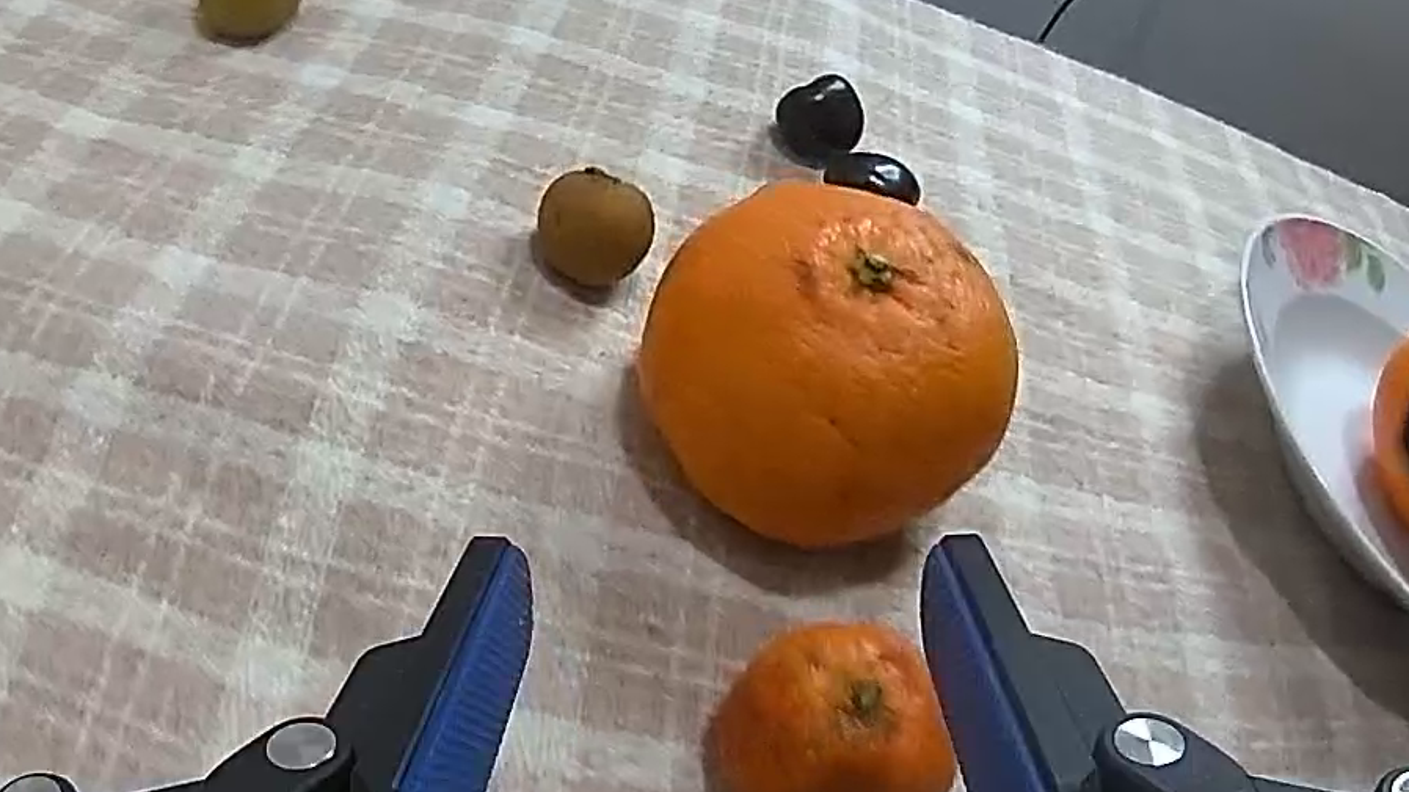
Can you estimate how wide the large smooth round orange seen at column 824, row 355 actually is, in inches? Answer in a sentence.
A grasp on the large smooth round orange seen at column 824, row 355 requires a jaw opening of about 2.7 inches.
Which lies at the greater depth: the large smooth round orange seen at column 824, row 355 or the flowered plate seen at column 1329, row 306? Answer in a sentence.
Between the large smooth round orange seen at column 824, row 355 and the flowered plate seen at column 1329, row 306, the object deeper in the scene is the flowered plate.
